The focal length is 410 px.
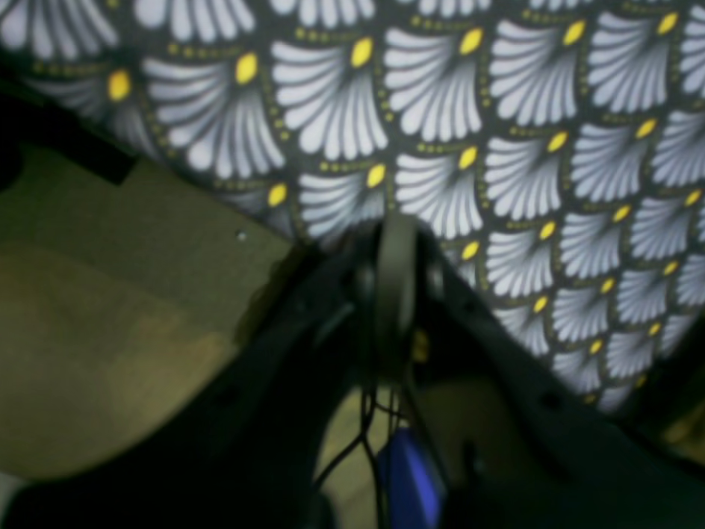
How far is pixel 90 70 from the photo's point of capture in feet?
0.29

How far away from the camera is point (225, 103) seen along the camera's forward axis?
9.6 centimetres

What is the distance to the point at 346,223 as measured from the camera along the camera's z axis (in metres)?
0.11

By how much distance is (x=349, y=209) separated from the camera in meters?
0.11

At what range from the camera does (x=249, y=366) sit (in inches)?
2.80

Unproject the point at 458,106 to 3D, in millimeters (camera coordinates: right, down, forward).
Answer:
(27, -41, 103)

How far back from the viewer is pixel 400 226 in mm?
108

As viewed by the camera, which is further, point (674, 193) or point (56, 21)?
point (674, 193)

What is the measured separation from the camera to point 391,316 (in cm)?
9.9

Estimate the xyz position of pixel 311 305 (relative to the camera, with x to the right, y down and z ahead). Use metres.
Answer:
(-0.009, 0.009, 0.087)

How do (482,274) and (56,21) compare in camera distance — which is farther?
(482,274)

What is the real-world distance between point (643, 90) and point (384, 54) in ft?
0.25

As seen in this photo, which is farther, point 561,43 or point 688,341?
point 688,341

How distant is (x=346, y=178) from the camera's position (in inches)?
4.19

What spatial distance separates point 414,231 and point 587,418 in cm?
6.1

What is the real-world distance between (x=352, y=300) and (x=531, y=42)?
0.258 ft

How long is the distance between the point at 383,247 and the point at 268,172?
3.4 centimetres
